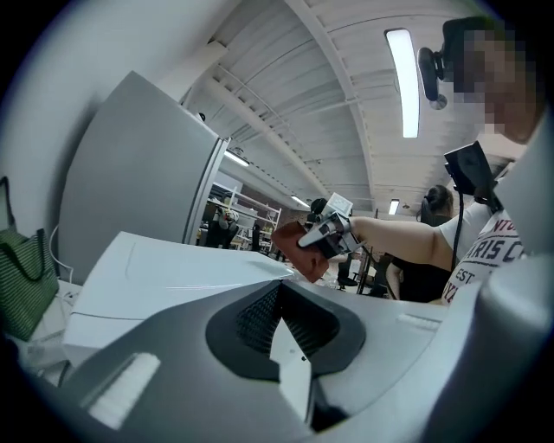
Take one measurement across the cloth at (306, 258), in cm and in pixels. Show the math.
Physical size ≈ 15.5 cm
Edges: (282, 226), (320, 277)
Apparent size = √((320 − 282)² + (277 − 226)²) = 64 px
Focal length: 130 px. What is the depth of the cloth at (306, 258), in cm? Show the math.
Depth = focal length × physical size / apparent size = 130 × 15.5 / 64 = 31.5 cm
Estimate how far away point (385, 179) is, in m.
2.48
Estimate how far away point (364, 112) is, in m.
1.27
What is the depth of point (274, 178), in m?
4.25
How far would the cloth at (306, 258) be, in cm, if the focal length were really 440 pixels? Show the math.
Depth = focal length × physical size / apparent size = 440 × 15.5 / 64 = 106.6 cm
